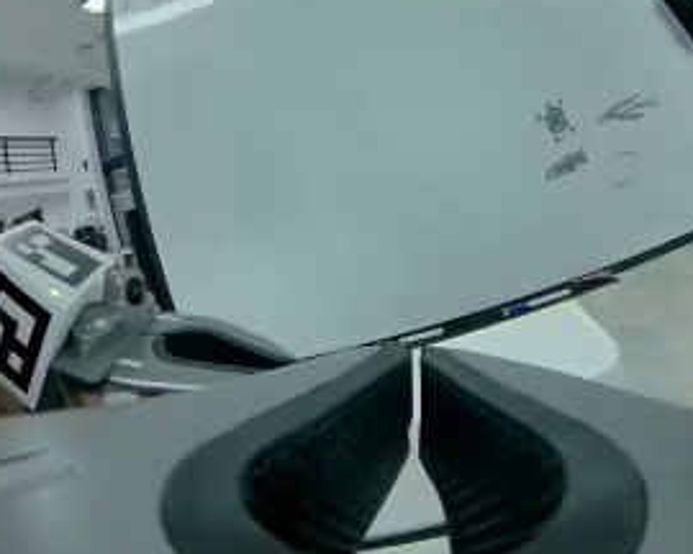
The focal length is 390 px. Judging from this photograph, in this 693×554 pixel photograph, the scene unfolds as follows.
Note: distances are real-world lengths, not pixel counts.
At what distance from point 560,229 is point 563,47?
29.3cm

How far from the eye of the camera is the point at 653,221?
516 mm

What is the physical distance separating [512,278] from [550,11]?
1.423ft

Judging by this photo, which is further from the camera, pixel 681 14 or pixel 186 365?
pixel 681 14

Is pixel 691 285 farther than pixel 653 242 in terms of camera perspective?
Yes

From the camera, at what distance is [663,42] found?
42.4 cm

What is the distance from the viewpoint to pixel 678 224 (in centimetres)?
51.0

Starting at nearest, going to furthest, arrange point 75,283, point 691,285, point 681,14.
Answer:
point 75,283 < point 681,14 < point 691,285

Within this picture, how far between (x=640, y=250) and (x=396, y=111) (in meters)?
0.464

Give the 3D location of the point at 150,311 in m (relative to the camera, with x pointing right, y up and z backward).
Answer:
(-0.130, -0.027, -0.260)

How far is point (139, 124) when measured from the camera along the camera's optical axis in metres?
0.596

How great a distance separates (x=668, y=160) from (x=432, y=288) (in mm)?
452

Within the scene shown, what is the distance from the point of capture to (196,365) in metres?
0.232

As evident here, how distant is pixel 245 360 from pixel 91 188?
6.130 metres

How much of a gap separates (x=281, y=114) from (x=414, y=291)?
1.116 feet

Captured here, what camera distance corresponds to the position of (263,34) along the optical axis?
525mm

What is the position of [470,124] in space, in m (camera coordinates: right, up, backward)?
(0.182, 0.221, -0.518)

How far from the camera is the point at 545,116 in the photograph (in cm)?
49.7

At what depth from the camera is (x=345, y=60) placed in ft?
1.701

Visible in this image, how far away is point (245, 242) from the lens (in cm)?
62.1

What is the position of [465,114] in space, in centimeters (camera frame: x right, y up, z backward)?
(17.4, 23.6, -51.5)

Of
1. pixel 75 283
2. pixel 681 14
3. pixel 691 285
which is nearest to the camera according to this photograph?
pixel 75 283
